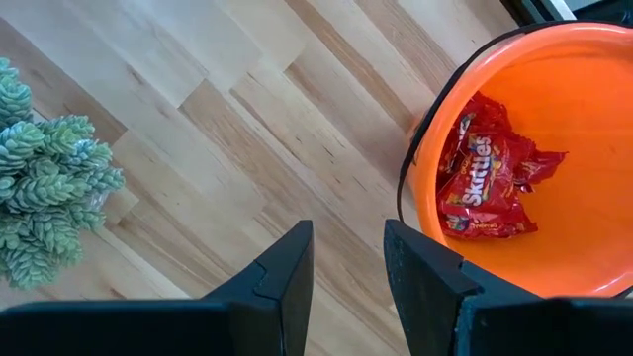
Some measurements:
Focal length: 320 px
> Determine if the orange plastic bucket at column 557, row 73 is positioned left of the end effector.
No.
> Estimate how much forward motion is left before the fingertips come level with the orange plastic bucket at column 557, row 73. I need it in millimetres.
Roughly 127 millimetres.
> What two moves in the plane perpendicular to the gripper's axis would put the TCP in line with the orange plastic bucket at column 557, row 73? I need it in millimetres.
Right: 146 millimetres, up: 46 millimetres.
